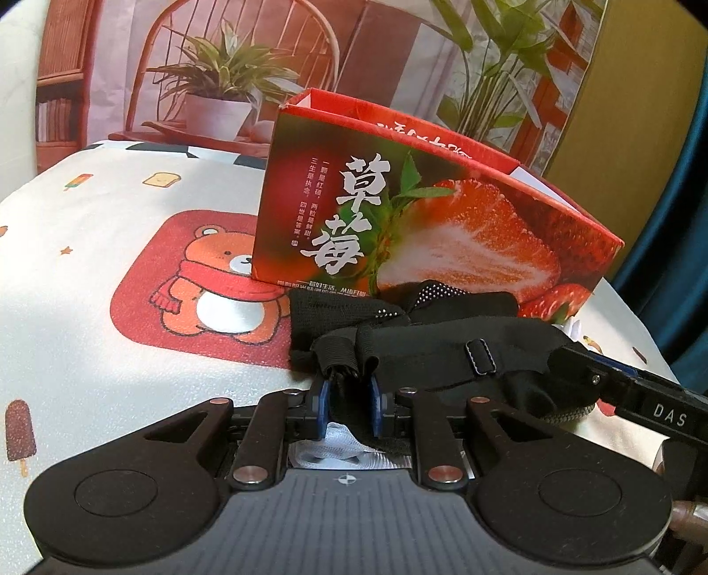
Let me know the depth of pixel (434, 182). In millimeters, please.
Maybe 196 mm.
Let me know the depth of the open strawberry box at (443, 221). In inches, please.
Somewhere near 8.4 in.
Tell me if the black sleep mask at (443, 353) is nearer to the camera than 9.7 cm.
No
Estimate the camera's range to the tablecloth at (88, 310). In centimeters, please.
That's 17.1 cm.
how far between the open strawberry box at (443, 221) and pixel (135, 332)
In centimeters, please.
About 21.2 cm, straight-line.
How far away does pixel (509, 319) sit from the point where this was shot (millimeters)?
Maybe 205 mm.
